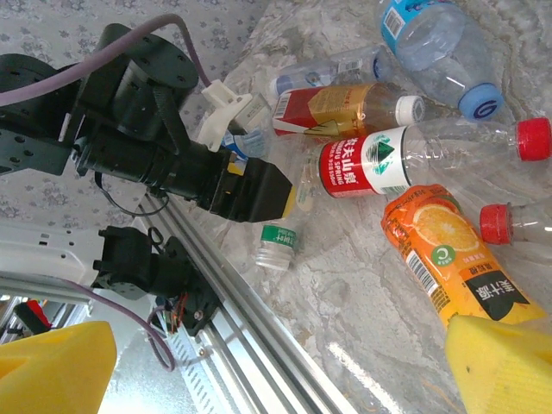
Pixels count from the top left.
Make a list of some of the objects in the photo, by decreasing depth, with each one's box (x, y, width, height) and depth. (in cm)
- clear plastic bottle: [270, 46, 122, 51]; 38.2 cm
- clear plastic bottle: [273, 83, 152, 54]; 34.6 cm
- clear plastic bottle: [375, 0, 129, 120]; 31.4 cm
- clear plastic bottle: [302, 118, 250, 80]; 29.9 cm
- clear bottle blue cap: [458, 83, 46, 38]; 28.2 cm
- clear bottle red cap: [480, 204, 31, 41]; 24.2 cm
- clear plastic bottle: [480, 198, 72, 49]; 23.8 cm
- orange juice bottle: [381, 185, 165, 141]; 23.2 cm

